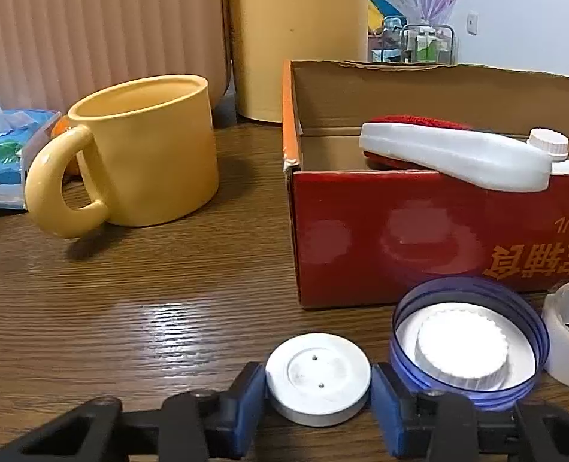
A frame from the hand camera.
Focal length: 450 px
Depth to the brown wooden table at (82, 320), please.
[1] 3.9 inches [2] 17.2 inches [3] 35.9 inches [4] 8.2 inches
4

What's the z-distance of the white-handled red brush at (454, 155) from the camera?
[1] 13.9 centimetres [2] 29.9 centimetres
1

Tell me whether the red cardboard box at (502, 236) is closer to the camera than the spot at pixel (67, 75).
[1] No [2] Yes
2

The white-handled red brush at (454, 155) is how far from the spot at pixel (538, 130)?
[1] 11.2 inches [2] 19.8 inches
1

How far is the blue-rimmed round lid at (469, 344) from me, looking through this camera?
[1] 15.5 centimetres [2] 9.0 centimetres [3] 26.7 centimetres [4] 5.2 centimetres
1

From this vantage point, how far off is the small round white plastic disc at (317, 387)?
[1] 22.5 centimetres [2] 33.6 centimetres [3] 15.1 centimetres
3

